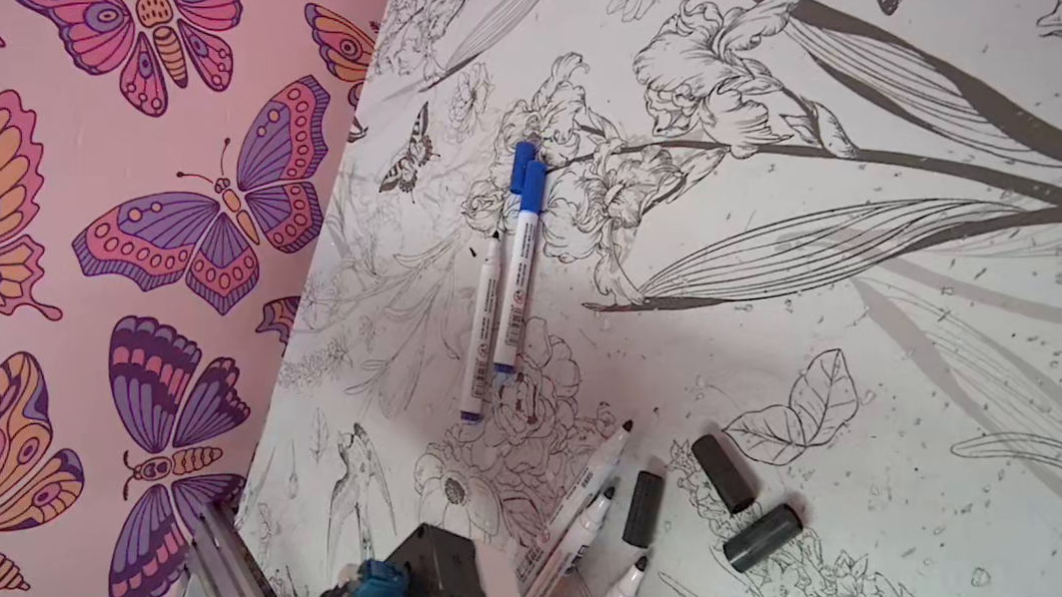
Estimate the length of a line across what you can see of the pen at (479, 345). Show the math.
Real size ≈ 12.7 cm
Edge pixels: (469, 422), (496, 232)
Size in pixels = √((496 − 469)² + (422 − 232)²) = 192 px
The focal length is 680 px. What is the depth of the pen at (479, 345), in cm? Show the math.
Distance from the camera = focal length × real size / size in pixels = 680 × 12.7 / 192 = 45.0 cm
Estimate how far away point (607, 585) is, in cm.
36.3
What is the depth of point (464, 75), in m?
0.576
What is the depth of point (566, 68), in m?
0.478
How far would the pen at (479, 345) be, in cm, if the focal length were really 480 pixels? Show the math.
Distance from the camera = focal length × real size / size in pixels = 480 × 12.7 / 192 = 31.8 cm
